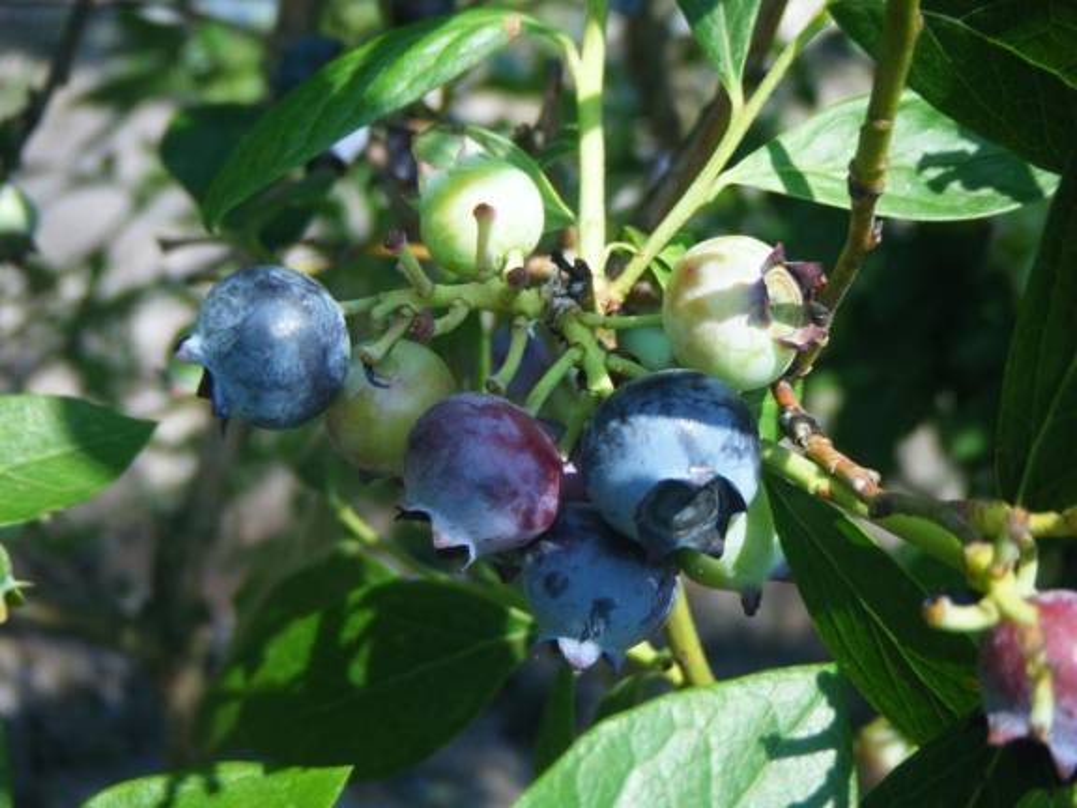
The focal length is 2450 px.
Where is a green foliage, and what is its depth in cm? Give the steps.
Location: (358, 98)
Edges: (204, 206), (515, 12)
Apparent size = sqrt((515 - 204)^2 + (206 - 12)^2) = 367 px
True size: about 3.5 cm
Distance from the camera = focal length * true size / apparent size = 2450 * 3.5 / 367 = 23.4 cm
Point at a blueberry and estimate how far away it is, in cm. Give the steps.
Location: (672, 461)
Edges: (668, 552), (674, 371)
Apparent size = sqrt((674 - 668)^2 + (552 - 371)^2) = 181 px
True size: about 1.4 cm
Distance from the camera = focal length * true size / apparent size = 2450 * 1.4 / 181 = 19.0 cm
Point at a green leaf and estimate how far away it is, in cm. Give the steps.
Location: (915, 167)
Edges: (739, 163), (1057, 178)
Apparent size = sqrt((1057 - 739)^2 + (178 - 163)^2) = 318 px
True size: about 3.1 cm
Distance from the camera = focal length * true size / apparent size = 2450 * 3.1 / 318 = 23.9 cm
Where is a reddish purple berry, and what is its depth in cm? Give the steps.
Location: (481, 474)
Edges: (429, 410), (533, 537)
Apparent size = sqrt((533 - 429)^2 + (537 - 410)^2) = 164 px
True size: about 1.3 cm
Distance from the camera = focal length * true size / apparent size = 2450 * 1.3 / 164 = 19.4 cm
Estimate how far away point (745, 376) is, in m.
0.20
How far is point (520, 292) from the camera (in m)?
0.21
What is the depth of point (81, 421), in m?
0.25
